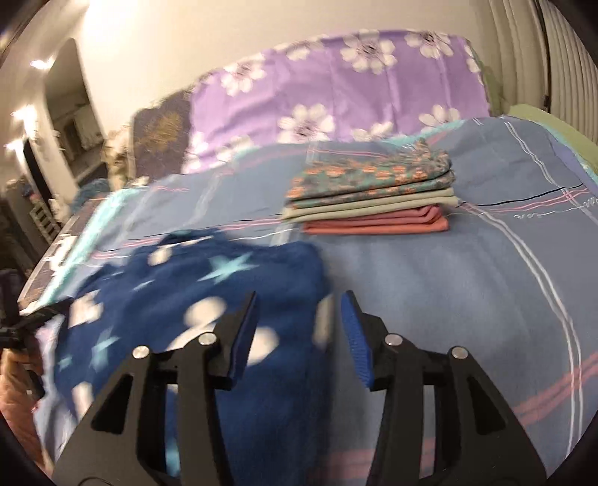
**Quick one: depth of the blue plaid bedspread at pixel column 467, row 292? Tell me briefly.**
0.185 m.

**Where in the image can you see the navy star-patterned fleece garment?**
column 194, row 299

**From this vantage point, how far off is the spot at pixel column 295, row 223? Tell me briefly.**
I'd say 0.355 m.

**Say how far the spot at pixel column 361, row 391 is from the spot at pixel column 237, row 351. Tell me briefly.**
Just about 0.136 m.

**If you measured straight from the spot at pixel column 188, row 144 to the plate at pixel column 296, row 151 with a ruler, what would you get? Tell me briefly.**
No plate in view, so I can't say.

